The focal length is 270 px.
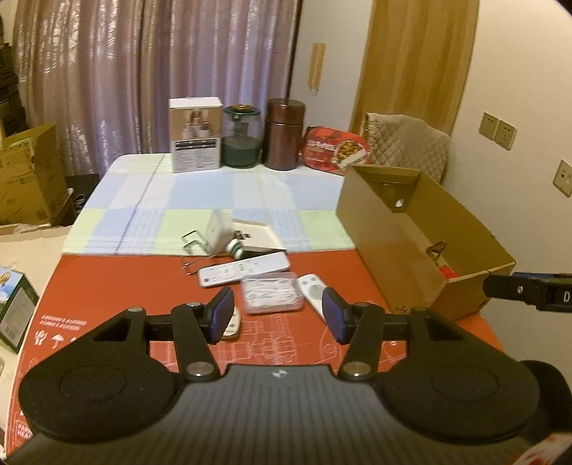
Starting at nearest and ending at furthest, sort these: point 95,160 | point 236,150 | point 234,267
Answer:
point 234,267 < point 236,150 < point 95,160

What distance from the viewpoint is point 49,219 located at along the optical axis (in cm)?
85.5

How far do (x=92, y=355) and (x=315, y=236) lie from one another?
19.49 inches

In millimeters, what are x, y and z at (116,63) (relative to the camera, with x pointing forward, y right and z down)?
(1094, -928, -932)

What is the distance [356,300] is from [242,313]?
18.3 cm

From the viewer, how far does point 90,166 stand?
1.427m

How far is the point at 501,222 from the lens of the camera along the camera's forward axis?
2.392ft

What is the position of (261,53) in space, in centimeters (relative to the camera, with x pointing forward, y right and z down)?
(128.4, -11.0, -99.1)

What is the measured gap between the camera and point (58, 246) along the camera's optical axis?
0.728m

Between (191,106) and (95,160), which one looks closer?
(191,106)

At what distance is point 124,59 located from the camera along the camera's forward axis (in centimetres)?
110.0

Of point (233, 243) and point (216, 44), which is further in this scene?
point (216, 44)

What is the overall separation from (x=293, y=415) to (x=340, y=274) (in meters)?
0.428

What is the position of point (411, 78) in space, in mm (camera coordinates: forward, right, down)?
(748, 456, -524)

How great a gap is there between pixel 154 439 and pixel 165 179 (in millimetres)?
680

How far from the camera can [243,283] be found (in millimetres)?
384

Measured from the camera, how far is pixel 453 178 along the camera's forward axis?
95.1cm

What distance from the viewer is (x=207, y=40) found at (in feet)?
3.829

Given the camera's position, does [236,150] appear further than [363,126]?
No

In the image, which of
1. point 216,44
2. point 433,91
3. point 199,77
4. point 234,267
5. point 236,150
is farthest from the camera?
point 199,77

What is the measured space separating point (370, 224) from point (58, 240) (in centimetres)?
103.9

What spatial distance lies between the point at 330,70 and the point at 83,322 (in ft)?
3.597

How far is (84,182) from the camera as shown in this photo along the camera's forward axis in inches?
53.04
